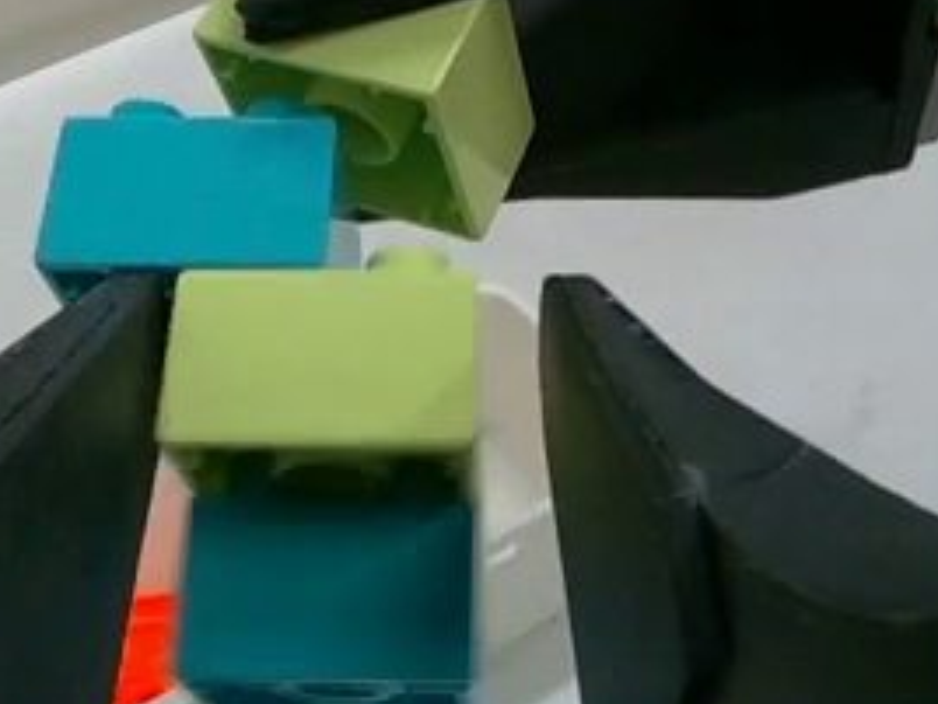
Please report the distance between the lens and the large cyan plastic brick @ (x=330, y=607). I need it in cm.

13.4 centimeters

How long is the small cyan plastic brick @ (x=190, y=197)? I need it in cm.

3.3 centimeters

